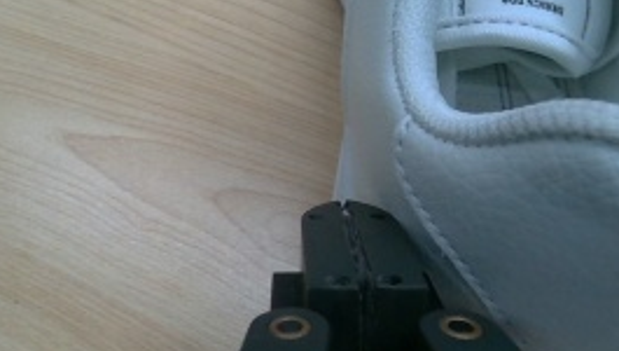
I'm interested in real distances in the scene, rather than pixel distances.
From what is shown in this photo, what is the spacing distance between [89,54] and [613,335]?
19.2 centimetres

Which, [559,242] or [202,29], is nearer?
[559,242]

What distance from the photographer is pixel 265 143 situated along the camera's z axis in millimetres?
182

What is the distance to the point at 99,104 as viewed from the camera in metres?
0.186

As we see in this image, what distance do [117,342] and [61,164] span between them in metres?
0.066

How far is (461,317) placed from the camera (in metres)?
0.071

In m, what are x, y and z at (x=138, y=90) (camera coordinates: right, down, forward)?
(-0.064, -0.032, 0.191)

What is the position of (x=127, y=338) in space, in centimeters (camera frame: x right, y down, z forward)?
(-5.3, 4.7, 14.4)

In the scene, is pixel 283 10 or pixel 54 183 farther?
pixel 283 10

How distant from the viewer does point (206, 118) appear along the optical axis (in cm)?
18.6

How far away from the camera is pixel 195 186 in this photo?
17.2 centimetres

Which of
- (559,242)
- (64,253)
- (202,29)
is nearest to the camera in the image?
(559,242)

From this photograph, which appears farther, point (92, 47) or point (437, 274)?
point (92, 47)

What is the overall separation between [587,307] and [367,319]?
32mm

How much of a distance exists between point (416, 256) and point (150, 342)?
0.310 feet

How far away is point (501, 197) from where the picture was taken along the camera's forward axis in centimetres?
7.3

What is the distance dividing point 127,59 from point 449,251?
15.8 centimetres

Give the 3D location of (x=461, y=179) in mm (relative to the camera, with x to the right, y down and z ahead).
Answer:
(23, 1, 76)

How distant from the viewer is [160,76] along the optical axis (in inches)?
7.65

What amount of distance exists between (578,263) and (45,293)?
14.2 centimetres

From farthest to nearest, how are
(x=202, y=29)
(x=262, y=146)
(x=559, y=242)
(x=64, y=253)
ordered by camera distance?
(x=202, y=29) → (x=262, y=146) → (x=64, y=253) → (x=559, y=242)

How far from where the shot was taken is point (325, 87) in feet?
0.648

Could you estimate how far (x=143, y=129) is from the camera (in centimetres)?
18.1
